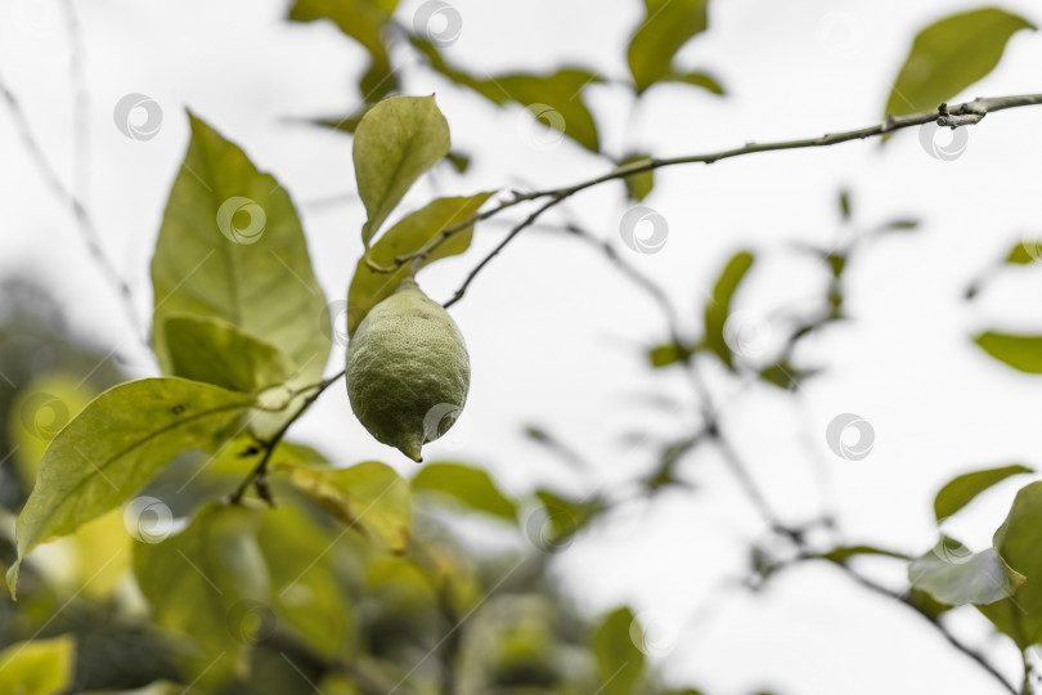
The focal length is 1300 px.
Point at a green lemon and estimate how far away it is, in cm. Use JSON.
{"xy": [408, 371], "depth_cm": 45.6}
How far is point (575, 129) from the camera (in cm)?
66.7
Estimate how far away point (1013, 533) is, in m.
0.476
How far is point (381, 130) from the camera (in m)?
0.497
